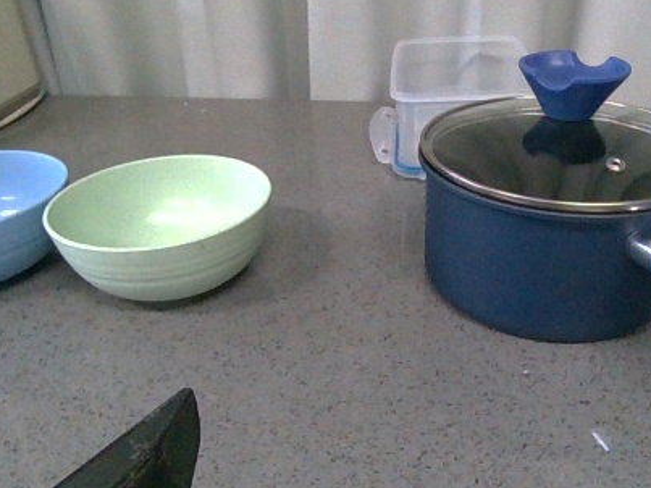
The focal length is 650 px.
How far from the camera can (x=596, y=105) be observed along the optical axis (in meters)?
0.34

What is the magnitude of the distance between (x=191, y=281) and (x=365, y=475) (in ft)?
0.52

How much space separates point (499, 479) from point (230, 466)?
0.391ft

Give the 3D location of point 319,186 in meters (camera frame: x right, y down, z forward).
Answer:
(-0.004, -0.048, 0.549)

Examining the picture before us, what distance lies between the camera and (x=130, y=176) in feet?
1.51

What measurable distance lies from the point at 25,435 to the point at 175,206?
198mm

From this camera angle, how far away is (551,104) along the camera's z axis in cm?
34.4

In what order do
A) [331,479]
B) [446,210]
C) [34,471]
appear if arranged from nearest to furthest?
[331,479] < [34,471] < [446,210]

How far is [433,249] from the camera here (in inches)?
15.23

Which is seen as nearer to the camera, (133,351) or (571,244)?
(571,244)

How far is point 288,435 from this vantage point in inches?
11.93

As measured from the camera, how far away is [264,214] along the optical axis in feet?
1.31

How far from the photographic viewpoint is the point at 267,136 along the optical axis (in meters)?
0.66

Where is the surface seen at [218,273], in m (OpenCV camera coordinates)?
(-0.062, 0.018, 0.387)

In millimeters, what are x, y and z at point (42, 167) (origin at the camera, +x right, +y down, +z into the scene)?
(-200, -54, 483)

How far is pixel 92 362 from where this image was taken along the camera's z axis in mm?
363

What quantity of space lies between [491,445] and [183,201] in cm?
28.5

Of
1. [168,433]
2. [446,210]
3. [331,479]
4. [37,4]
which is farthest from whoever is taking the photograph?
[37,4]

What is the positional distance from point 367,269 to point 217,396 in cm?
14.1

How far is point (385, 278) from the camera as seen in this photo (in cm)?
41.6

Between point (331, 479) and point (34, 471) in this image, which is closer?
point (331, 479)

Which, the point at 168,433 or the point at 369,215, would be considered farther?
the point at 369,215

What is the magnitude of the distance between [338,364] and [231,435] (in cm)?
6.9
